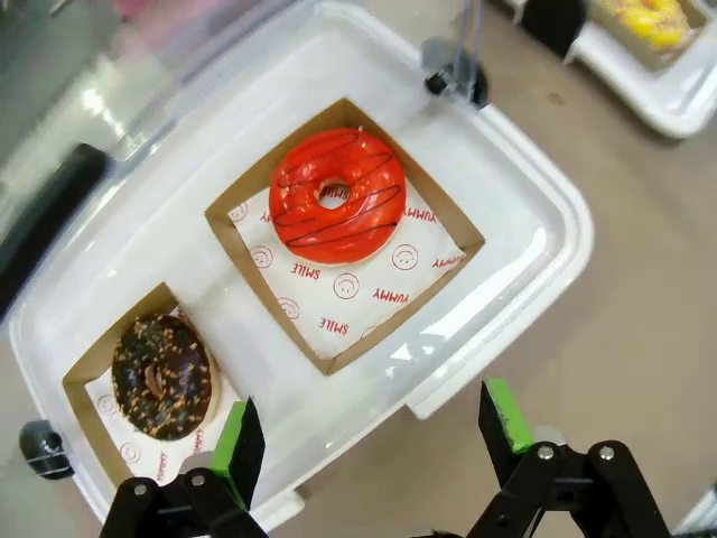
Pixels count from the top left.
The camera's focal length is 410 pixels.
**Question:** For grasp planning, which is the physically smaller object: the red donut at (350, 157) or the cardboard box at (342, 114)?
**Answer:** red donut

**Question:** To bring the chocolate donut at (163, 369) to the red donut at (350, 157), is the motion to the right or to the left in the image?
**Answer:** right

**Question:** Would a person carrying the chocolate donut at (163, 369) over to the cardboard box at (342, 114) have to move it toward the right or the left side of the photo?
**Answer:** right

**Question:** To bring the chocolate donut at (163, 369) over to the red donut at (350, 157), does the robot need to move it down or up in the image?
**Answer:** up

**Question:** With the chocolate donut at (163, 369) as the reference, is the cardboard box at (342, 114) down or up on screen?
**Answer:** up

